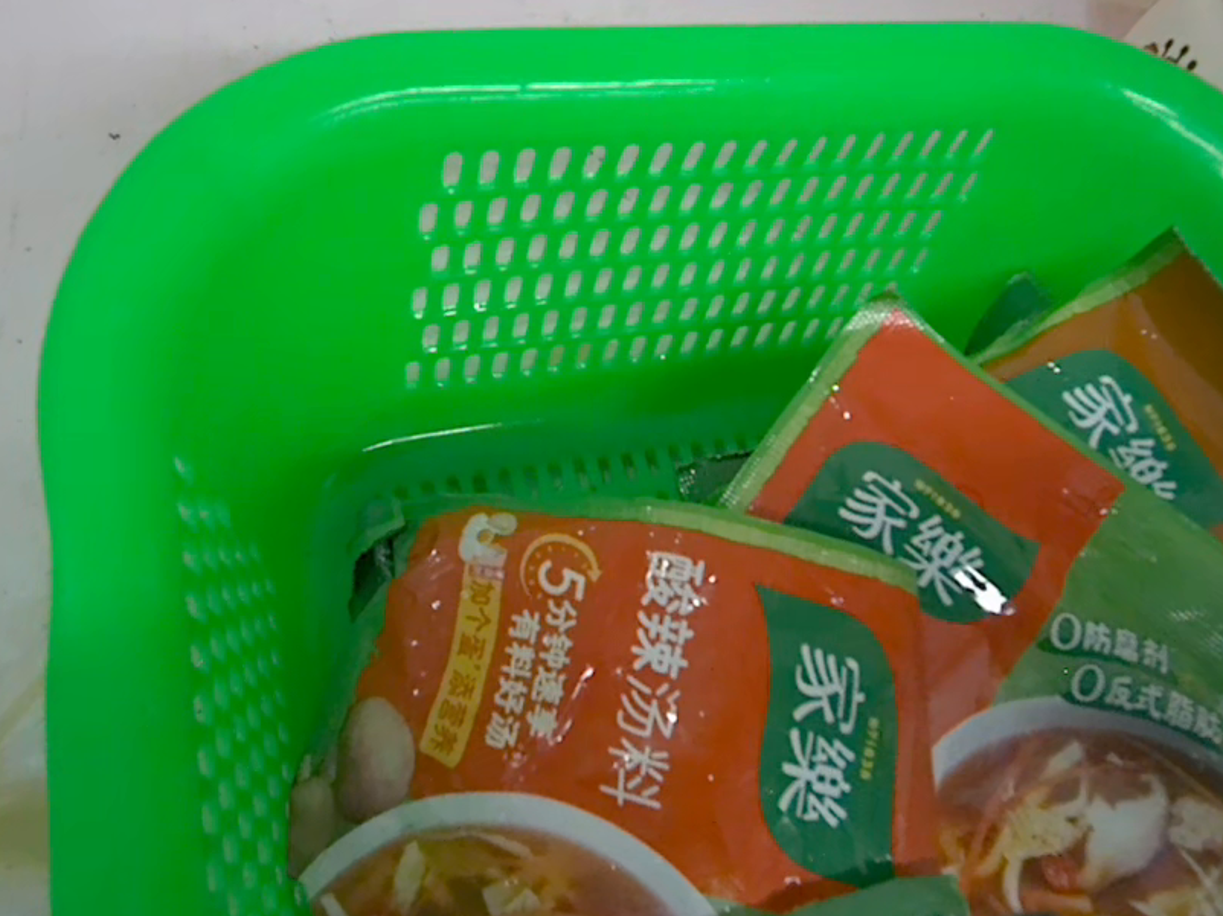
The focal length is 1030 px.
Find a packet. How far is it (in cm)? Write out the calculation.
Position in the image: (625, 747)
Edge pixels: (303, 865), (910, 580)
Size in pixels = sqrt((910 - 303)^2 + (865 - 580)^2) = 671 px
Physical size ≈ 12.3 cm
Distance from the camera = focal length * physical size / size in pixels = 1030 * 12.3 / 671 = 18.9 cm
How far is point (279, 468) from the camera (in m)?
0.221
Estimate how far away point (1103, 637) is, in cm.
20.1
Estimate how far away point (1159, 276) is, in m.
0.225
